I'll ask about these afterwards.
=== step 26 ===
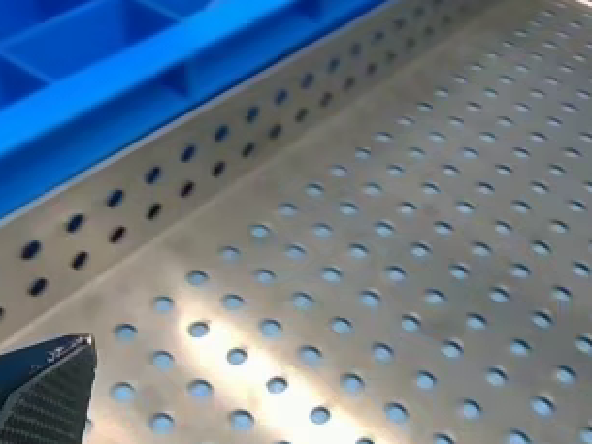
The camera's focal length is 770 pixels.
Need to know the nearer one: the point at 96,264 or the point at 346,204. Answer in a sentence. It's the point at 96,264.
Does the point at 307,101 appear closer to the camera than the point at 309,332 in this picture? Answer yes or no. No
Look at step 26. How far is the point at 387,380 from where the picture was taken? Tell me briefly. Roughly 8.9 inches.
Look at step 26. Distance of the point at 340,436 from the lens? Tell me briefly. Maybe 8.3 inches.
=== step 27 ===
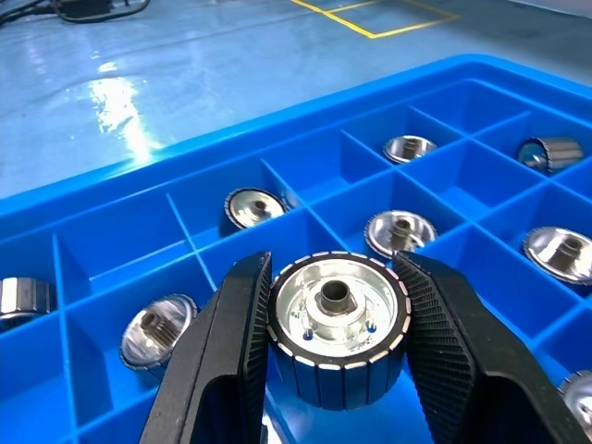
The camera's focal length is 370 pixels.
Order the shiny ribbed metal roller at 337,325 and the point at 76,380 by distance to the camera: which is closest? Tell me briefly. The shiny ribbed metal roller at 337,325, it seems.
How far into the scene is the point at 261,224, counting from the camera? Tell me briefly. Roughly 6.5 inches from the viewpoint.
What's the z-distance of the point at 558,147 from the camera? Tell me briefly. Somewhere near 7.8 inches.
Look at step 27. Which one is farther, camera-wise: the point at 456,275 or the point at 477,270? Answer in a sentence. That would be the point at 477,270.
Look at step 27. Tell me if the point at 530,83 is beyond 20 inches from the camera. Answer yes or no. No
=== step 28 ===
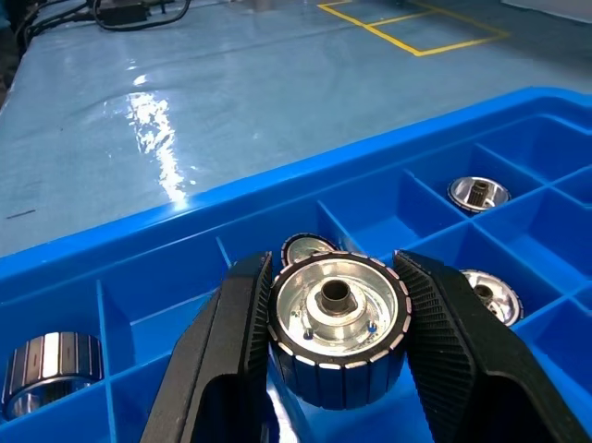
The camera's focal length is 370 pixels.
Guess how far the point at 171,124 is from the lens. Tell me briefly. Approximately 15.3 inches.
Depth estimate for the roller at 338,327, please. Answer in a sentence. It's about 3.1 inches away.
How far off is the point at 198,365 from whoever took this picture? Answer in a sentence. It's about 2.4 inches away.
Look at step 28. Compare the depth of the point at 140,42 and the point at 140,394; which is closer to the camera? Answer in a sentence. The nearer one is the point at 140,394.
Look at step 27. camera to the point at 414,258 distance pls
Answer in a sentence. It's roughly 3.5 inches from the lens.
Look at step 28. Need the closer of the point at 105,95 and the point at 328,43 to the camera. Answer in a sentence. The point at 105,95 sits closer.
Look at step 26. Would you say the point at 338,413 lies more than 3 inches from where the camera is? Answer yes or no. Yes
